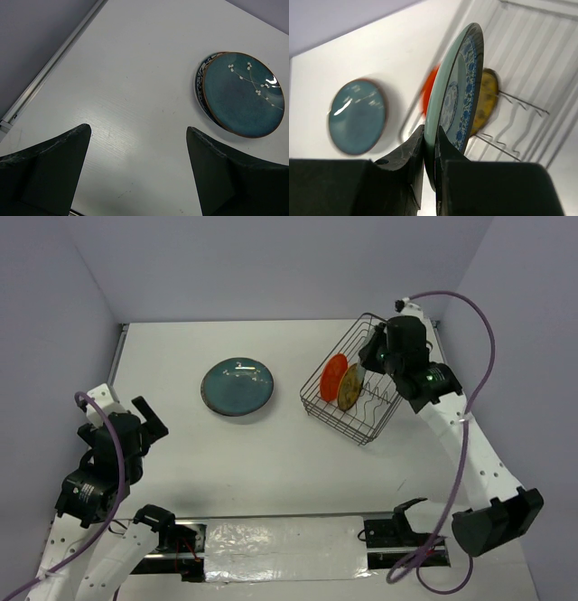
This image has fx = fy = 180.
Does the camera see point column 287, row 60 at a greater distance than the metal rail @ column 49, row 67? Answer yes or no.
Answer: Yes
Is point column 3, row 51 or point column 137, row 67 the nearer one?
Answer: Between point column 137, row 67 and point column 3, row 51, the nearer to the camera turns out to be point column 3, row 51.
How far do you reckon point column 12, row 40 is from the metal rail @ column 49, row 67? [cm]
Answer: The Euclidean distance from point column 12, row 40 to the metal rail @ column 49, row 67 measures 9.4 centimeters.
Quick check: how far is point column 20, row 103 from point column 191, row 57? [cm]
Answer: A straight line from point column 20, row 103 to point column 191, row 57 would be 42.5 centimeters long.
How far is point column 191, row 57 from where the picture was taken? [cm]
Answer: The distance from the camera to point column 191, row 57 is 47.2 centimeters.
Please tell me the depth of point column 20, row 103 as seen from the camera. [cm]
Answer: From the viewpoint of this photo, point column 20, row 103 is 38.3 centimeters away.
From where this photo was taken, how far away is point column 139, row 143? [cm]
Answer: Along the camera's viewing axis, point column 139, row 143 is 38.9 centimeters out.
Tell me the distance from the viewpoint to point column 12, row 40. [cm]
Answer: Relative to the camera, point column 12, row 40 sits at a depth of 32.6 centimeters.
